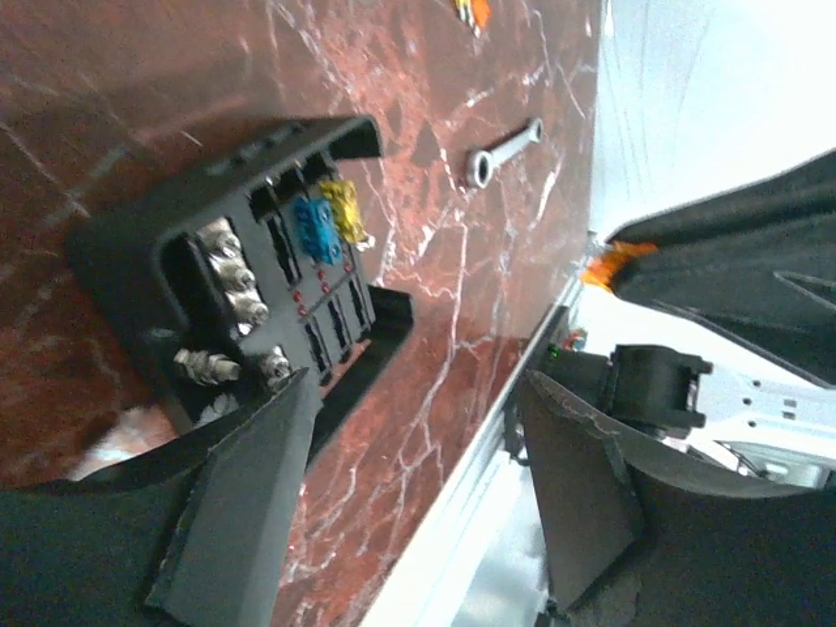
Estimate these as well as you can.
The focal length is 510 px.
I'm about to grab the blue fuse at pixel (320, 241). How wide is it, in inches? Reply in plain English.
The true width of the blue fuse at pixel (320, 241) is 0.4 inches.
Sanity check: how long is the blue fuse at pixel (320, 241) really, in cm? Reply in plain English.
At its longest, the blue fuse at pixel (320, 241) measures roughly 1.9 centimeters.
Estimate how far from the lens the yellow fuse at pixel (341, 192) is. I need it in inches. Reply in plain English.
From the lens, the yellow fuse at pixel (341, 192) is about 5.9 inches away.
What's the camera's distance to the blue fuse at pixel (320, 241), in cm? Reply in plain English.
Relative to the camera, the blue fuse at pixel (320, 241) sits at a depth of 14.5 centimeters.
